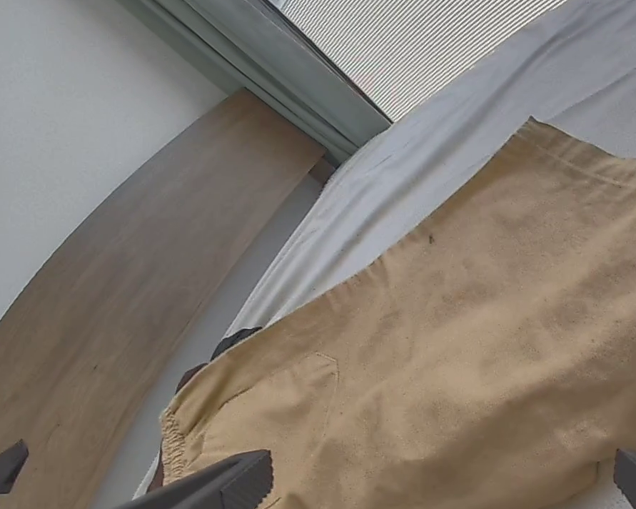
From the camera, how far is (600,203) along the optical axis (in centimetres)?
16.3

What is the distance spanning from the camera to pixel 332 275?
53.0 cm

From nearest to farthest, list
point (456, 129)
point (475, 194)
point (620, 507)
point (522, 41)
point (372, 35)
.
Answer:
1. point (620, 507)
2. point (475, 194)
3. point (456, 129)
4. point (522, 41)
5. point (372, 35)

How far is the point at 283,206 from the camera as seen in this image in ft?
4.082

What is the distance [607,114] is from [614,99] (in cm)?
1.9

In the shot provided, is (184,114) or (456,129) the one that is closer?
(456,129)

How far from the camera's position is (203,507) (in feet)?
0.228

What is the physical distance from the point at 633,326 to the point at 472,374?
0.239 feet

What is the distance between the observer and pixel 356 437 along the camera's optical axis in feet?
0.594

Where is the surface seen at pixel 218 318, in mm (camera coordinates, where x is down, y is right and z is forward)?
(167, -271, 1021)

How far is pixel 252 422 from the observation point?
0.308 metres

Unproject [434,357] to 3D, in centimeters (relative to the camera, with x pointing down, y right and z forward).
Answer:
(5.5, 6.0, 18.7)

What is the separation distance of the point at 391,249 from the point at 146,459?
0.832m

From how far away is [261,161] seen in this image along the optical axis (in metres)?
1.252

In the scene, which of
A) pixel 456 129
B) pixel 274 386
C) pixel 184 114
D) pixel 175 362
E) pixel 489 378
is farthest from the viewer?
pixel 184 114

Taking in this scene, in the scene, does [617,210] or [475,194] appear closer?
[617,210]

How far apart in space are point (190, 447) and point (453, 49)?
45.03 inches

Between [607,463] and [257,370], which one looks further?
[257,370]

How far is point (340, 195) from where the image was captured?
0.956 m

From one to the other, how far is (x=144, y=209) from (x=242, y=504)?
1.073m

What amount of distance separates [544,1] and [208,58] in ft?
3.668

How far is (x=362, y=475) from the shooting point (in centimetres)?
16.3

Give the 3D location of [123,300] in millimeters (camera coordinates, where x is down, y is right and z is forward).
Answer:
(108, -491, 925)
